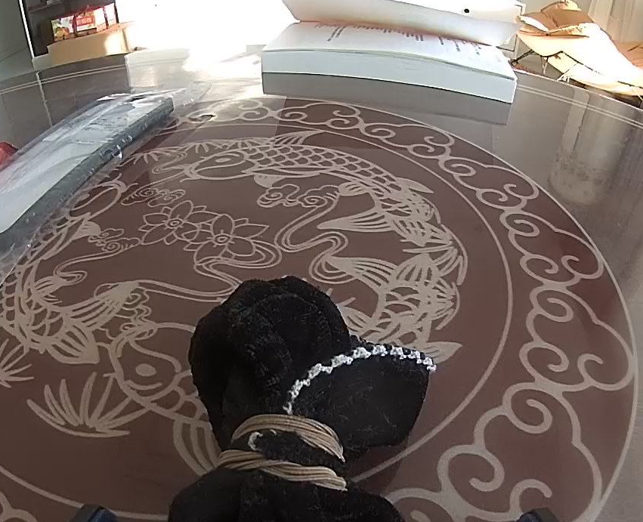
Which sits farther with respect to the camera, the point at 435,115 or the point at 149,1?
the point at 149,1

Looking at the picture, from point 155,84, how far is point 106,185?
18.9 centimetres

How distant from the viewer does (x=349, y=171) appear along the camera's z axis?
244 mm

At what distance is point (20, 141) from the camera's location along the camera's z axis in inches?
12.45

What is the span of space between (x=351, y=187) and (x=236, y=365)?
14.4cm

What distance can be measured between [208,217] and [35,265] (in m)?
0.09

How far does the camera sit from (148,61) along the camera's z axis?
0.46 m

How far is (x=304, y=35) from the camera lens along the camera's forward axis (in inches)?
15.84

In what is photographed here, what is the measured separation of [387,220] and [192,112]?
7.30 inches

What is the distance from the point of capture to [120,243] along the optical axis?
0.650ft

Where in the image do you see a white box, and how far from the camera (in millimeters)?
[387, 57], 365 millimeters

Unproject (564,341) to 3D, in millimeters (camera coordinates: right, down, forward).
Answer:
(92, 26, 158)

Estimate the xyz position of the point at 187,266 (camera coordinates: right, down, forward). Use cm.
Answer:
(-5.4, 0.1, 18.5)

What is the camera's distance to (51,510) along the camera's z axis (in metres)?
0.10

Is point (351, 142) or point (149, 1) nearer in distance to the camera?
point (351, 142)

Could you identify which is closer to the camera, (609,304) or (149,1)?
(609,304)

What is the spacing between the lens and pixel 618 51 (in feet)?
4.69

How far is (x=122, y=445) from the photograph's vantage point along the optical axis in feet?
0.40
